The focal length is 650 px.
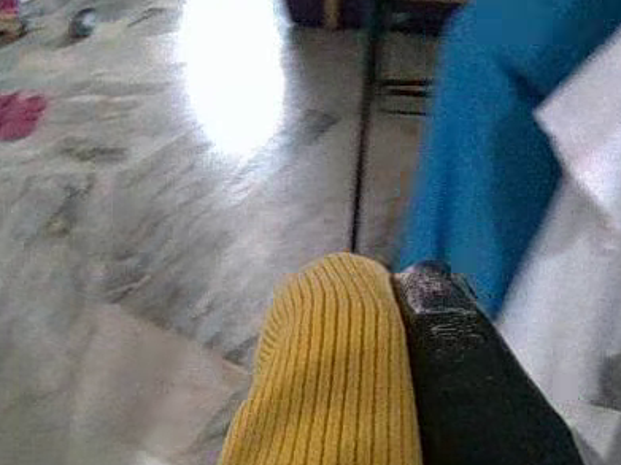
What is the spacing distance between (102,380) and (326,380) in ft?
3.354

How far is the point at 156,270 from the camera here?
1.216m

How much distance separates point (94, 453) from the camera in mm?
908

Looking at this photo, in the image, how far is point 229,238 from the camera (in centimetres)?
129.2

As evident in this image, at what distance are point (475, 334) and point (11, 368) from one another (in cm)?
109.0

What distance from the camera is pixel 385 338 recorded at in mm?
67

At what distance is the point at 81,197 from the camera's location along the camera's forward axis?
54.91 inches

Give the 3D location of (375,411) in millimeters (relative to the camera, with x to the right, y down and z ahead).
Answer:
(6, 18, 62)

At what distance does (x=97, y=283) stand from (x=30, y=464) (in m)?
0.371

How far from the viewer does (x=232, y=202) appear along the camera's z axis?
4.561 ft

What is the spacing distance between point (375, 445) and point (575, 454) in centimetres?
2.2

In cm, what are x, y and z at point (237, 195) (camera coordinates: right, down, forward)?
(-15.8, -7.7, 141.1)

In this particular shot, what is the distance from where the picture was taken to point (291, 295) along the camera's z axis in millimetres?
74

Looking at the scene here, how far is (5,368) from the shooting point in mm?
1020

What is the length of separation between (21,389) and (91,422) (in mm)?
135

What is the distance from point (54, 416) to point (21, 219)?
0.524 meters

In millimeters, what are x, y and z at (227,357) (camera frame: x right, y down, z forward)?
(-135, 207, 1049)

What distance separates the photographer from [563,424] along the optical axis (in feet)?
0.222
